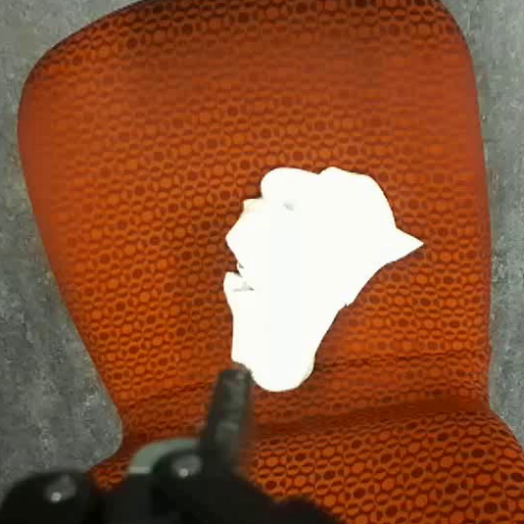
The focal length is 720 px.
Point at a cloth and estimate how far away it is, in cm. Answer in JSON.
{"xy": [316, 235], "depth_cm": 75.7}
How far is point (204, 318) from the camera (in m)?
0.86
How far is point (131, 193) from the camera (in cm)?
79.6
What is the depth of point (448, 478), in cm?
66.5
